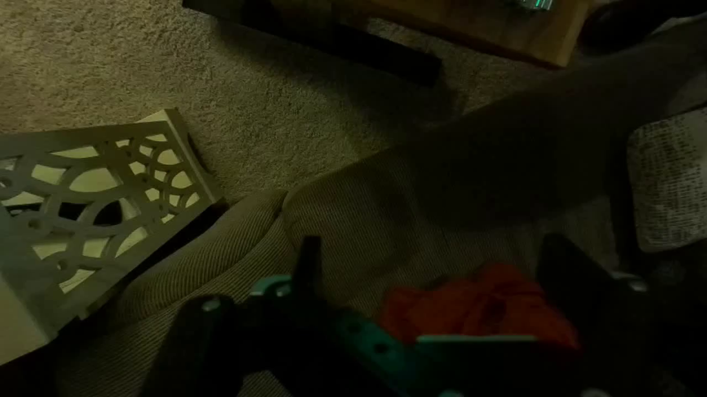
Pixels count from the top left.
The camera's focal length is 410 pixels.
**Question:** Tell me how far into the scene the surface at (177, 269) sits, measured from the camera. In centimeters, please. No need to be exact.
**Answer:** About 60 centimeters.

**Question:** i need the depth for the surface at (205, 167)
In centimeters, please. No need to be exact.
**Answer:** I'd estimate 111 centimeters.

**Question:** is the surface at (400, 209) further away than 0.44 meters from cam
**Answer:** yes

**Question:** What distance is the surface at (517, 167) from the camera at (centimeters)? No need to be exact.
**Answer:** The camera is 75 centimeters from the surface at (517, 167).

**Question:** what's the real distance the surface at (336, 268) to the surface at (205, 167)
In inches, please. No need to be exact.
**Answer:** It's about 22 inches.

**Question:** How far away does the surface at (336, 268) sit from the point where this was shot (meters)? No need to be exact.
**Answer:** That's 0.77 meters.

